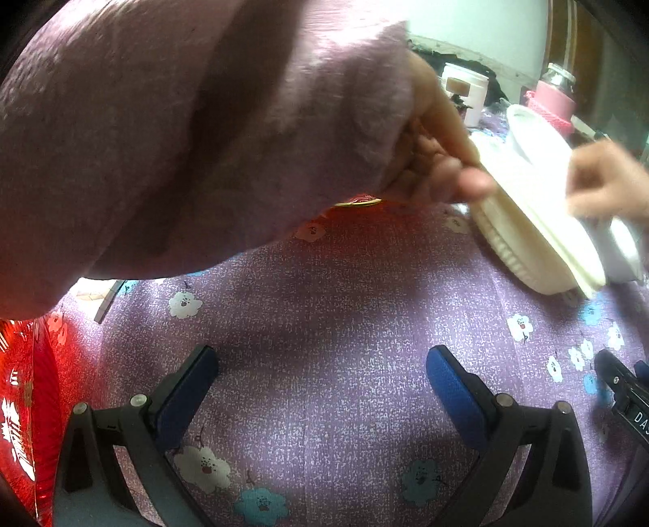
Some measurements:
Operator: What's the depth of the spot at pixel <199, 383> in this frame? I need it in cm. Just the number.
Robot: 8.9
Operator: At what distance from the camera does the spot at pixel <170, 393> appear? I need it in cm. Just the number.
Robot: 6.4
Operator: The spot at pixel <201, 387> vs the spot at pixel <474, 445>: is the first one farther from the camera?
Robot: Yes
Operator: Please report the distance between the lens and the spot at pixel <501, 425>. I need it in cm. Just the number.
Robot: 4.6
